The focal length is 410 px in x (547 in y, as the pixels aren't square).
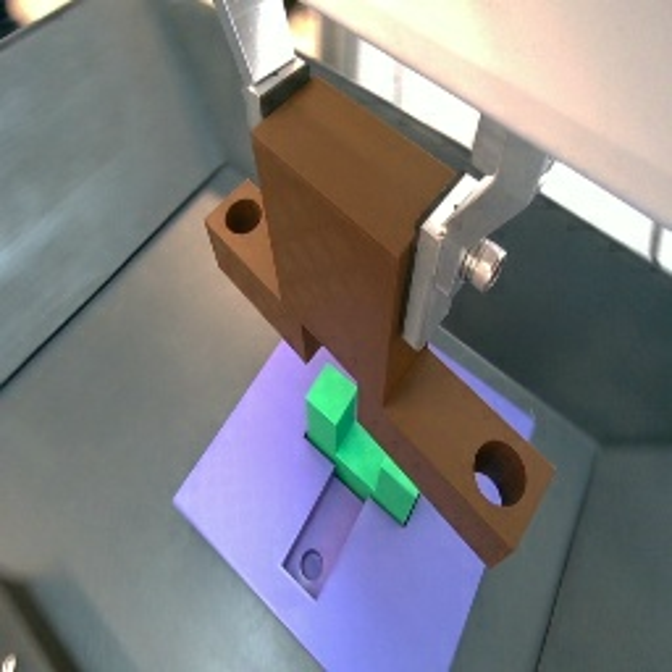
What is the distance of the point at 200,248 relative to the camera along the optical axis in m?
0.520

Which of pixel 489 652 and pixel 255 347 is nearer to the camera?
pixel 489 652

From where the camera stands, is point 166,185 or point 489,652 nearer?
point 489,652

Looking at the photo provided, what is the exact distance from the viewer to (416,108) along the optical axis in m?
0.468

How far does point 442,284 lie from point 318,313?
0.199 feet

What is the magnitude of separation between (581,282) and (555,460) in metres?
0.142

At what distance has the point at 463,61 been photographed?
0.071 m

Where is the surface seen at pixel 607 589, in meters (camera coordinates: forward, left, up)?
(0.336, -0.231, -0.158)

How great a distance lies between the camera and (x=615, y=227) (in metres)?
0.362

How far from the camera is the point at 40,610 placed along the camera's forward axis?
35.1 centimetres

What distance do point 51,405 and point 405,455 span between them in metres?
0.414

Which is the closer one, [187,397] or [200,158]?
[187,397]

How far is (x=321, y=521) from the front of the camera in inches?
13.95

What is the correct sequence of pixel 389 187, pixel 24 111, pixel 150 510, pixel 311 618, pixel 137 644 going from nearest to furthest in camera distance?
pixel 389 187 → pixel 311 618 → pixel 137 644 → pixel 150 510 → pixel 24 111

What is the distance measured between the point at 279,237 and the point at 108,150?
42.5 centimetres

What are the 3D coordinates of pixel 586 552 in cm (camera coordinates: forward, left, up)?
(36.4, -23.2, -14.6)

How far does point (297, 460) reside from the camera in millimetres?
355

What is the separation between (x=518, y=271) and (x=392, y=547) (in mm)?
234

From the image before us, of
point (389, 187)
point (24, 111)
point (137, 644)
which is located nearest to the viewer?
point (389, 187)

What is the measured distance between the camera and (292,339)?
0.679ft

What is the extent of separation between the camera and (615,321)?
1.169 ft

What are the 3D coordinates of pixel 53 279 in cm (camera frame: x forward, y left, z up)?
(45.1, 30.5, 4.7)

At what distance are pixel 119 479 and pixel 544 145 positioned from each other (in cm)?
43.0
